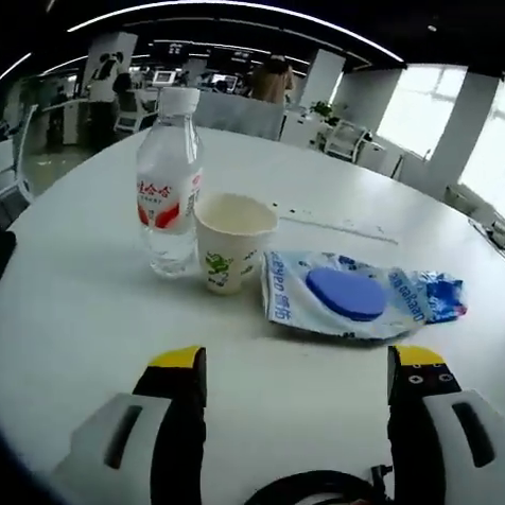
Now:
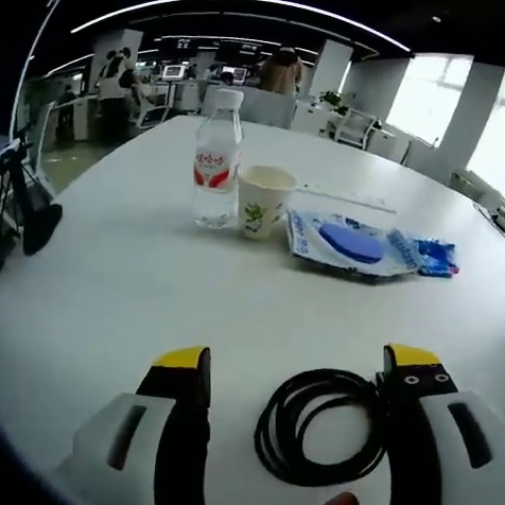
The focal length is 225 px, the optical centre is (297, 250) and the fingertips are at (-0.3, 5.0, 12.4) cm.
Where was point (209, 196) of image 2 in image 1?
[162, 237]
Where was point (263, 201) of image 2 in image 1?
[227, 249]
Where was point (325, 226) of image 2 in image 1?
[313, 272]
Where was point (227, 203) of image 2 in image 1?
[187, 243]
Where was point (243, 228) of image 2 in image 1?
[206, 280]
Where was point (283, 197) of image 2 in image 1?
[256, 243]
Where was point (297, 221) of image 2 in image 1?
[277, 268]
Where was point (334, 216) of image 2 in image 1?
[325, 256]
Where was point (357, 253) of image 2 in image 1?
[353, 310]
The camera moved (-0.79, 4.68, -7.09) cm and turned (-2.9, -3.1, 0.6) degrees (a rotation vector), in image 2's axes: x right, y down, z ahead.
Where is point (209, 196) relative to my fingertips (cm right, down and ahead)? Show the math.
Match in image 1: (162, 237)
Lens distortion: too large to triangulate
Estimated depth: about 24.8 cm
Right of the camera: about -10.4 cm
Down from the camera: about -6.3 cm
Offset = (right, down, depth) - fingertips = (-10.4, -6.3, 24.8) - (-0.3, 5.0, 12.4) = (-10.1, -11.3, 12.4) cm
Is that point where the fingertips would close? no
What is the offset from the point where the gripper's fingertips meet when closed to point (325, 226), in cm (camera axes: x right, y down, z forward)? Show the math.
Match in image 1: (313, 272)
Lens distortion: small
Without the rotation = (313, 272) rotated by (2.9, 3.1, -0.6) degrees = (325, 260)
Shift in y = 260 - 226 = 34 px
Pixels from centre = 260 - 250 = 10 px
Depth = (focal length * move down - pixels from centre * move ahead) / shift = (225 * 4.68 - 10 * (-7.09)) / 34 = (1053 - (-70.9)) / 34 = 1123.9 / 34 = 33.1 cm
Right of the camera = (x - centre x) * depth / focal length = (325 - 297) * 33.1 / 225 = 4.1 cm
Down from the camera = (y - centre y) * depth / focal length = (226 - 250) * 33.1 / 225 = -3.5 cm
Offset = (right, down, depth) - fingertips = (4.1, -3.5, 33.1) - (-0.3, 5.0, 12.4) = (4.4, -8.5, 20.7) cm
Is that point where the fingertips would close? no
